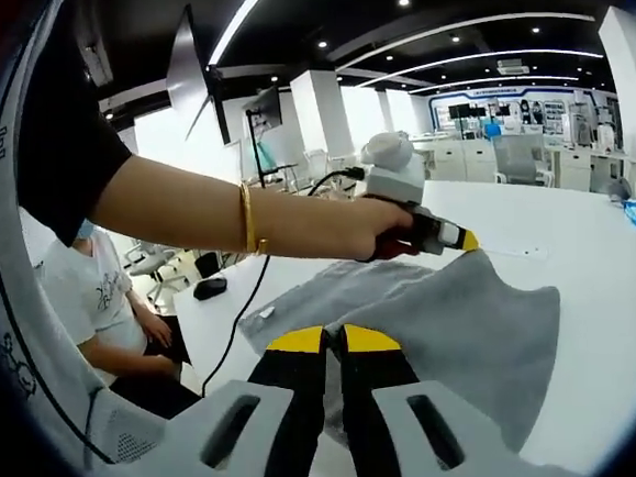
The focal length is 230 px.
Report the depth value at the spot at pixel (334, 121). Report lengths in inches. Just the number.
172.9
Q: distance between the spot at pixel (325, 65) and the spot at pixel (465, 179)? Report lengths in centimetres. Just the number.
387.6
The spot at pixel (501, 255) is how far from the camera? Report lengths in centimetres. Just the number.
38.6
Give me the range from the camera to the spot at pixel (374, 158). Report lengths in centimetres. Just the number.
22.9
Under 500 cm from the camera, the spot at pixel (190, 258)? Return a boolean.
True
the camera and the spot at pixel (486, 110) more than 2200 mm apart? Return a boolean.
True
